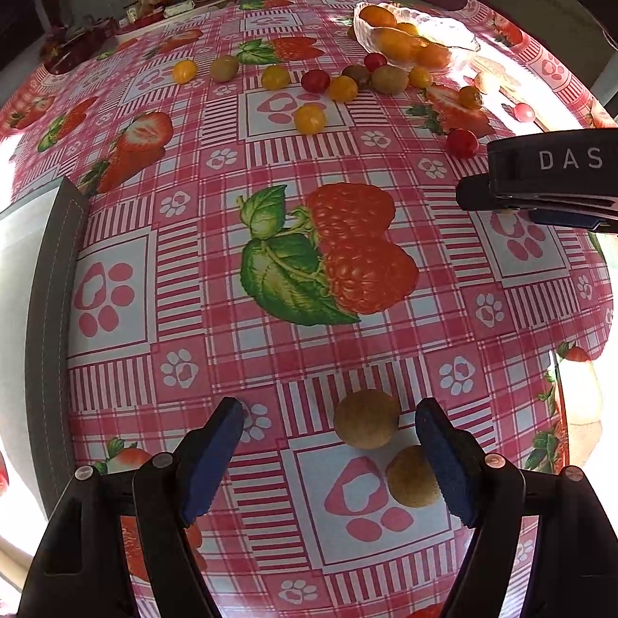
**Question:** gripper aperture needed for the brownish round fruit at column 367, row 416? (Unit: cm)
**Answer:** Around 2.5 cm

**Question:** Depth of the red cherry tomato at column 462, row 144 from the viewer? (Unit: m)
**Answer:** Around 0.148 m

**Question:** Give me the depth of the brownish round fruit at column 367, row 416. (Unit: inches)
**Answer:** Around 4.1 in

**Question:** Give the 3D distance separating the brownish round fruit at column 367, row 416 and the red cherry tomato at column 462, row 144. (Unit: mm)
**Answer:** Around 171 mm

